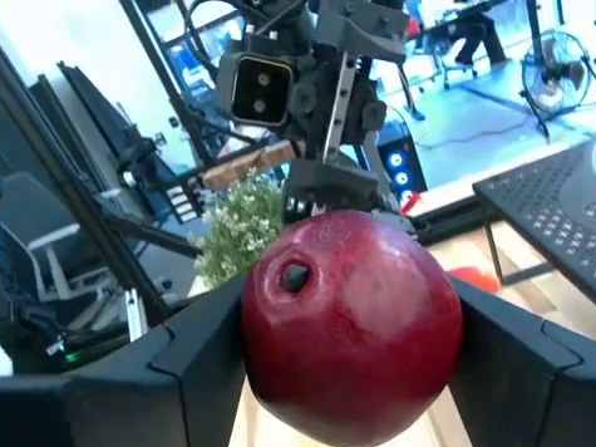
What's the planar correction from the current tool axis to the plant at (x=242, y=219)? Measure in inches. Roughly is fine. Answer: left: 3 in, then down: 4 in
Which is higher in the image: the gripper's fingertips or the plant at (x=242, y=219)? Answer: the plant at (x=242, y=219)
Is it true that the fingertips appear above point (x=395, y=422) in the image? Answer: yes
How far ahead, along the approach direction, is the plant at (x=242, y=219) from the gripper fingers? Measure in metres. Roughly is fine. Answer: 0.36 m
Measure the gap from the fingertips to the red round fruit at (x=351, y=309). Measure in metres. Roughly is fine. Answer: 0.04 m
